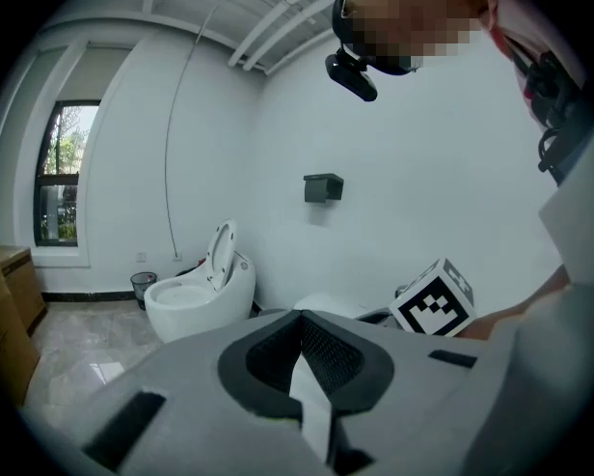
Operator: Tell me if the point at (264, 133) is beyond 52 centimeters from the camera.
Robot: yes
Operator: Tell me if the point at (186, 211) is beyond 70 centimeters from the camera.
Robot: yes
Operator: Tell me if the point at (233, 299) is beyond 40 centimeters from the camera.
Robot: yes
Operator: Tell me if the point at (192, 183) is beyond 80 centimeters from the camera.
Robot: yes
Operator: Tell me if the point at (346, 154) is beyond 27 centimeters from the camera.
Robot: yes
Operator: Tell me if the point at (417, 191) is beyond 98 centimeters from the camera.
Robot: no
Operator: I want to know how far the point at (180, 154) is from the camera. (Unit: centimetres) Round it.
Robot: about 99 centimeters
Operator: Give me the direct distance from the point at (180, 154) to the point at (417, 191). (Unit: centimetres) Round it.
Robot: about 167 centimeters
